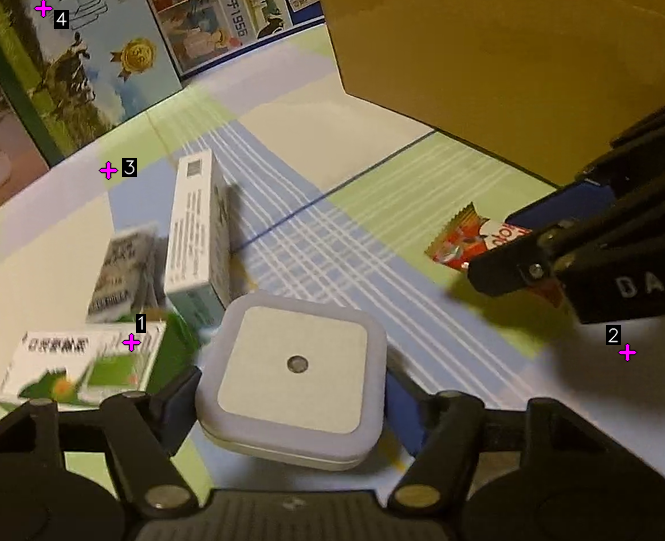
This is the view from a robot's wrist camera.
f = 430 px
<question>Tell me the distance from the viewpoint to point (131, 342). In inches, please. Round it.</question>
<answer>8 in.</answer>
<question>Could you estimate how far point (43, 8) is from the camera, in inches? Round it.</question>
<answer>13 in.</answer>
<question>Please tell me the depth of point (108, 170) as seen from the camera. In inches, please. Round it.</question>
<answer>16 in.</answer>
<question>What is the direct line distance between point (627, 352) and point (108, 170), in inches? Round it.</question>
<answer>18 in.</answer>
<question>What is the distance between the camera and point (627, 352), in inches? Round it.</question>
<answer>7 in.</answer>
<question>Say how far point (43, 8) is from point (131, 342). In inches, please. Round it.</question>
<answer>16 in.</answer>
